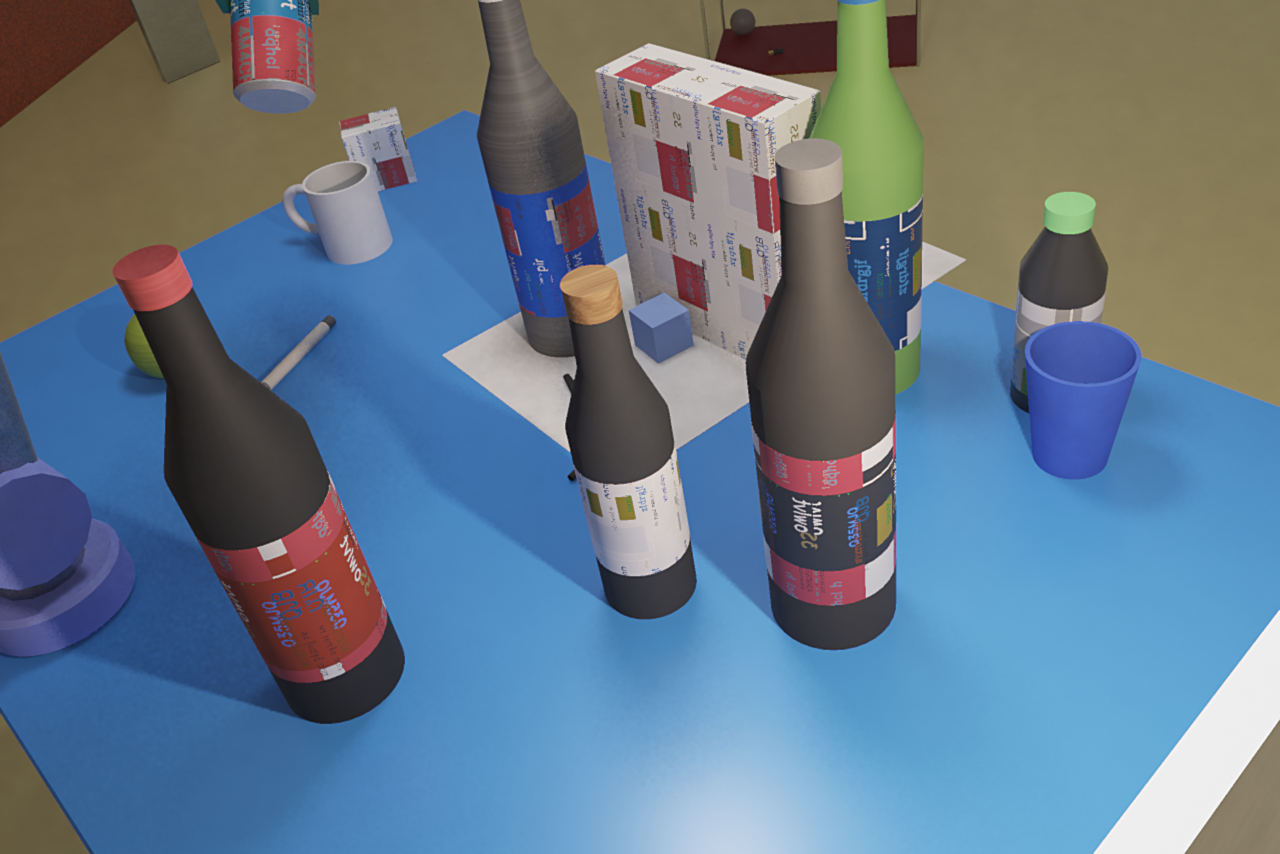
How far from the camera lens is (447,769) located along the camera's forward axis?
65.4cm

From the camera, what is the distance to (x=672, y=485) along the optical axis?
0.67m

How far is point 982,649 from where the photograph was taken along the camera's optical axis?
664 millimetres

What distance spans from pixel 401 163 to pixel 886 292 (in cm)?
62.5

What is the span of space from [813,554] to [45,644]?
509 millimetres

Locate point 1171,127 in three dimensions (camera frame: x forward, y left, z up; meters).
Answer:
(2.369, -1.092, 0.615)

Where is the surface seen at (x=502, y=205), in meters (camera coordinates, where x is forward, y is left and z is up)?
(0.866, 0.103, 0.166)

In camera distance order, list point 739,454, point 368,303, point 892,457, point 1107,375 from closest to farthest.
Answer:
point 892,457, point 1107,375, point 739,454, point 368,303

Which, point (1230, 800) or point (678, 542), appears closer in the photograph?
point (1230, 800)

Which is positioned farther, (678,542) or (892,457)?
(678,542)

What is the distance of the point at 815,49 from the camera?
290.2cm

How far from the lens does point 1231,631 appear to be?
649mm

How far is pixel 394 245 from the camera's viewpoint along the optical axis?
44.52 inches

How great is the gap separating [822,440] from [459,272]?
0.58 m

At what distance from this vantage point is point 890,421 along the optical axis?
1.939 feet

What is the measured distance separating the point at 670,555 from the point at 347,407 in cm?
36.6

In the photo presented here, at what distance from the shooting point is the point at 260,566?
60.4 cm

